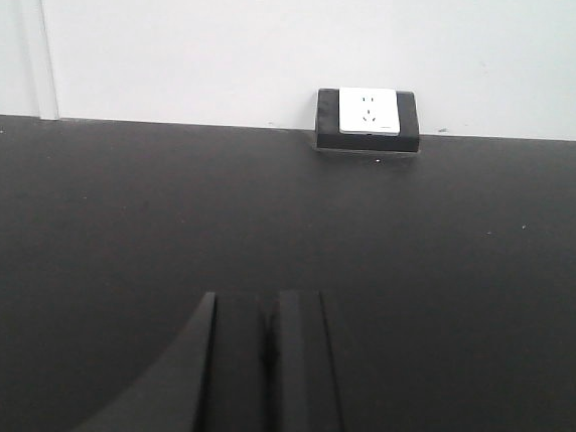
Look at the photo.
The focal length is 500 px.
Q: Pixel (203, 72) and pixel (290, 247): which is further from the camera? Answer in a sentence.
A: Ranking pixel (203, 72) and pixel (290, 247) by depth, the farther comes out as pixel (203, 72).
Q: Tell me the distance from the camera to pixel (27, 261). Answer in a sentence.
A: The range from the camera to pixel (27, 261) is 429 mm.
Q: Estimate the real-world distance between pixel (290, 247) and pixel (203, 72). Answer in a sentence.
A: Pixel (203, 72) lies at a distance from pixel (290, 247) of about 400 mm.
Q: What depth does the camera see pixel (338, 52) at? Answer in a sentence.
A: Measured from the camera, pixel (338, 52) is 744 mm away.
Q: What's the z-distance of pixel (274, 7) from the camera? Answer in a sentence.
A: Along the camera's viewing axis, pixel (274, 7) is 713 mm out.
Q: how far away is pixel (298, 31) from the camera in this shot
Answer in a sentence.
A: The distance from the camera to pixel (298, 31) comes out to 729 mm.
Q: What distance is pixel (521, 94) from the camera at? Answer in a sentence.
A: Looking through the camera, pixel (521, 94) is about 774 mm away.
